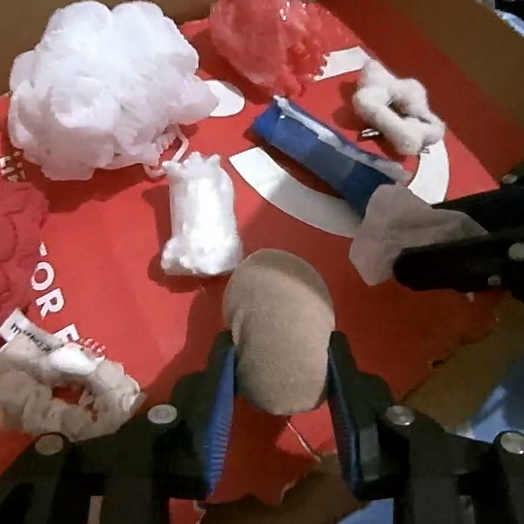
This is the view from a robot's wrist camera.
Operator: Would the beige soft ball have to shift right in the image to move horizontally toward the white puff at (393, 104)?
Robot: yes
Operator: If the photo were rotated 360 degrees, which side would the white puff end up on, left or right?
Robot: right
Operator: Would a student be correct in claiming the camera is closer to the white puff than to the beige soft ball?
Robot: no
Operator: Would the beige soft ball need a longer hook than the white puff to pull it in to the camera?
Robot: no
